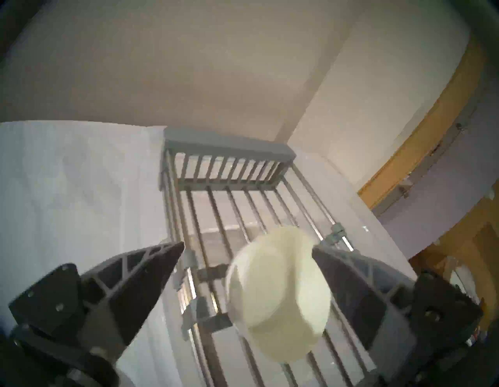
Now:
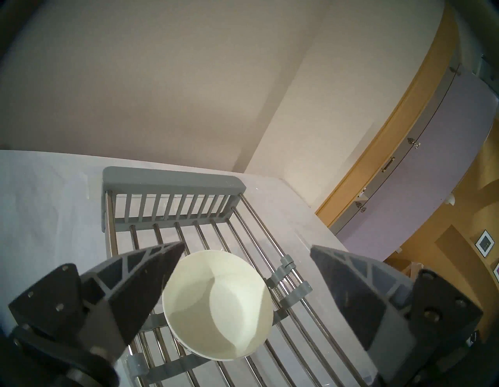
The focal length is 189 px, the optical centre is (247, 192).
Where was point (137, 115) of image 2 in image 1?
[180, 89]
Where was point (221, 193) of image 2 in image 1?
[272, 160]
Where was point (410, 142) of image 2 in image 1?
[457, 127]
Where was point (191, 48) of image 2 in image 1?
[234, 20]
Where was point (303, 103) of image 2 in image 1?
[351, 77]
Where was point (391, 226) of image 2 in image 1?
[432, 215]
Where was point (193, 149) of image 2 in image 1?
[234, 123]
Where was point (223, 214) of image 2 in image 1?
[271, 182]
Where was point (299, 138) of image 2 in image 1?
[345, 113]
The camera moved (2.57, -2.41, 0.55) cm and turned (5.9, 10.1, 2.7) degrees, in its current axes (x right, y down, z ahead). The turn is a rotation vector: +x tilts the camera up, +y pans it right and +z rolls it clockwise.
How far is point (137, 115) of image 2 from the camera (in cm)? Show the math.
Same point in image 1: (180, 89)
Lens distortion: too large to triangulate
Estimated depth ≈ 78.2 cm
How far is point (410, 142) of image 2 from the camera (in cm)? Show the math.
Same point in image 1: (457, 127)
Lens distortion: too large to triangulate
Estimated depth ≈ 129.0 cm
